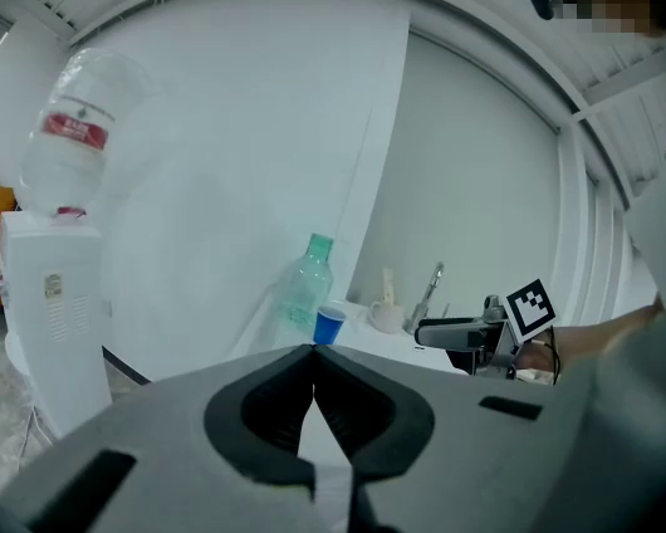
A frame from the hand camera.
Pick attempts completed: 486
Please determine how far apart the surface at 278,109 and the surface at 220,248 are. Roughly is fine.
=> 57 centimetres
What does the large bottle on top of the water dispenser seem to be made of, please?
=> It seems to be made of clear plastic.
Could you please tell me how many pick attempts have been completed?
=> 486 pick attempts have been completed.
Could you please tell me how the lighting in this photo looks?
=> Fairly bright, with a cool tint.
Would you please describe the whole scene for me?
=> A gripper with black jaws points toward a white table against a pale wall, with a green-tinted bottle, a blue cup and a light-coloured mug on it. A white water dispenser with a large clear bottle on top stands on the left. On the right, an arm reaches in beside another gripper-like device bearing a black-and-white square marker.
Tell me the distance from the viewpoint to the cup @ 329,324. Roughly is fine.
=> 42 centimetres
